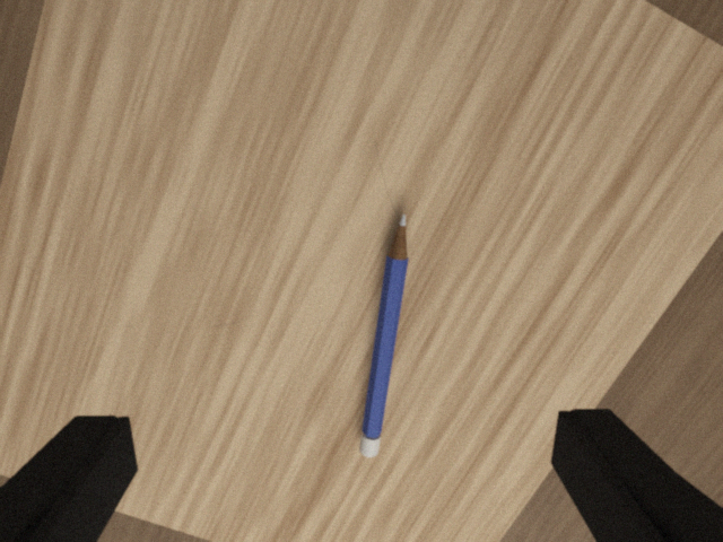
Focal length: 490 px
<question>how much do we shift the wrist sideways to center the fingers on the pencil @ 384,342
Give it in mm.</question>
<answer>right 14 millimetres</answer>
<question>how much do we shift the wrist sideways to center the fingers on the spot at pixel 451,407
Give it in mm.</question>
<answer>right 43 millimetres</answer>
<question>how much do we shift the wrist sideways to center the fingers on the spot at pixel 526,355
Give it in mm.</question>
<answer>right 72 millimetres</answer>
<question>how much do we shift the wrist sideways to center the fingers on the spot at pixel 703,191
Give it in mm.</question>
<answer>right 129 millimetres</answer>
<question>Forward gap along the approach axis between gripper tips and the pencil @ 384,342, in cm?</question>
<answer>8 centimetres</answer>
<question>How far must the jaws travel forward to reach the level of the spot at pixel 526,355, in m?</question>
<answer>0.09 metres</answer>
